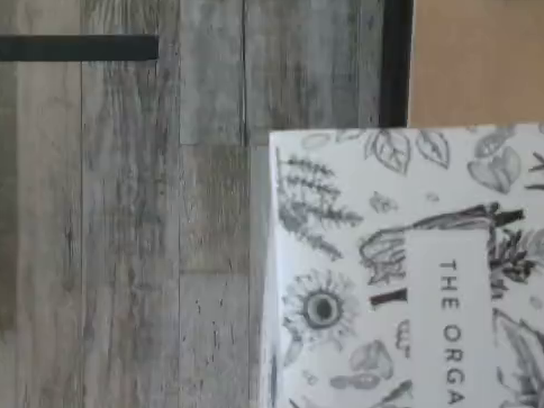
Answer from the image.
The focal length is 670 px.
Q: Tell me the distance from the viewpoint to the spot at pixel (73, 208). I need it in cm. Return JSON.
A: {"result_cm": 49.7}
Q: Report the depth value at the spot at pixel (151, 397). I need it in cm. Return JSON.
A: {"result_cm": 51.1}
Q: What is the depth value of the spot at pixel (62, 57), in cm? Return JSON.
A: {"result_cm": 48.9}
Q: Tell me how far into the scene the spot at pixel (56, 221) sits, measured from the camera. I need it in cm. Return JSON.
A: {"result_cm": 49.7}
Q: Tell me the distance from the camera to the spot at pixel (200, 61). I need it in cm. Return JSON.
A: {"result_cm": 49.8}
Q: Give me the direct distance from the spot at pixel (73, 208) to the spot at pixel (200, 61). I need it in cm. Return JSON.
A: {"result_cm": 14.4}
